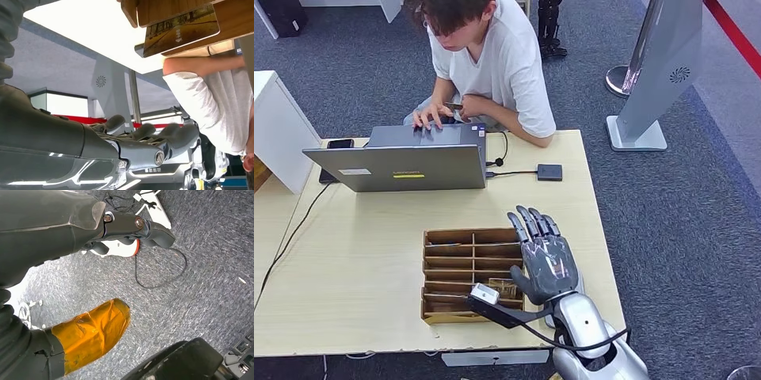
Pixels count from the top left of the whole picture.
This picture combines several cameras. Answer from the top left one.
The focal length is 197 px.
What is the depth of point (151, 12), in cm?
14.5
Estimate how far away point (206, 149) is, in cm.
164.6
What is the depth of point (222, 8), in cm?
15.2
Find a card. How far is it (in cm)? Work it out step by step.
Position in the image: (180, 28)
Edges: (144, 43), (216, 18)
Span in the image = √((216 - 144)² + (43 - 18)²) = 76 px
Real span ≈ 4.9 cm
Depth = focal length × real span / span in the image = 197 × 4.9 / 76 = 12.7 cm
